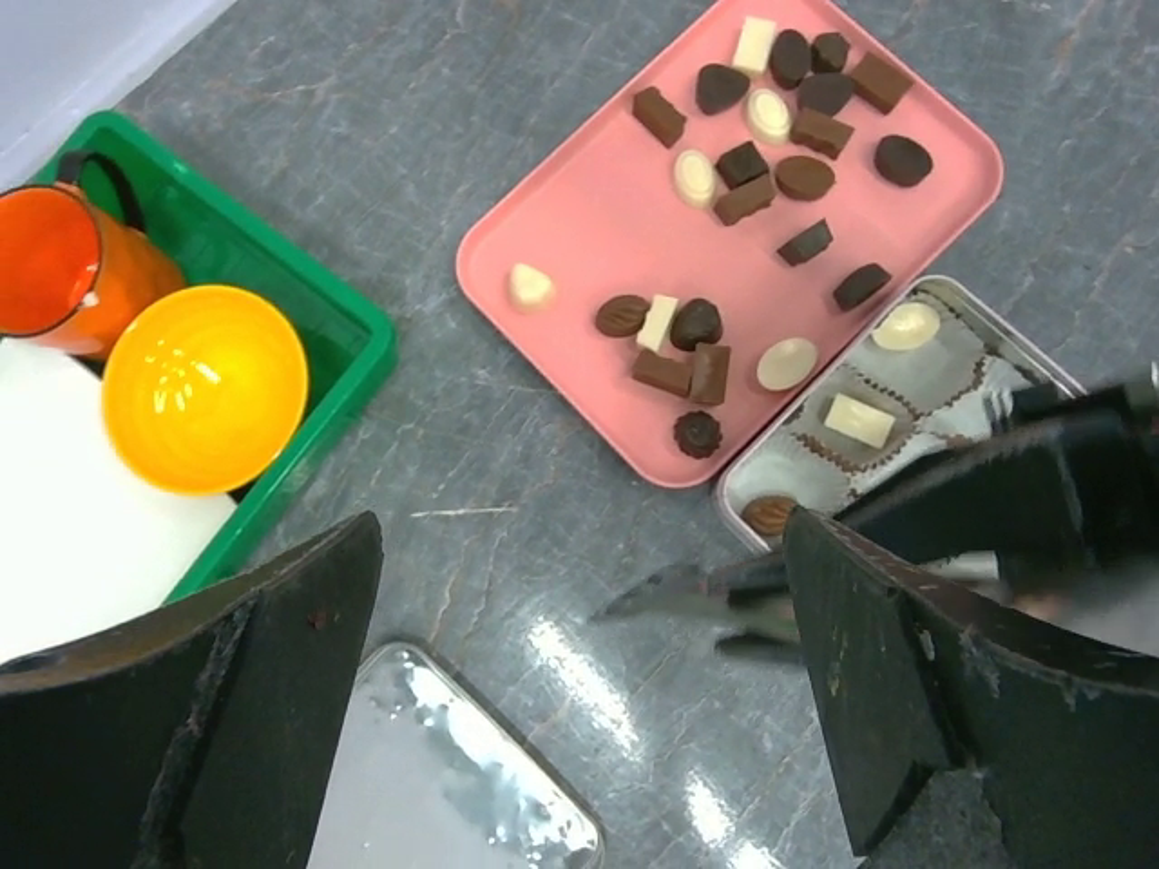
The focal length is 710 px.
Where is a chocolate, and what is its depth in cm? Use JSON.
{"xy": [654, 109], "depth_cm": 45.3}
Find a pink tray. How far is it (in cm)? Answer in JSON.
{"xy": [598, 218], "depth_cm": 46.3}
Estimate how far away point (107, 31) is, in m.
0.488
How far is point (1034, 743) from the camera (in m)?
0.066
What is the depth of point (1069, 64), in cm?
45.8
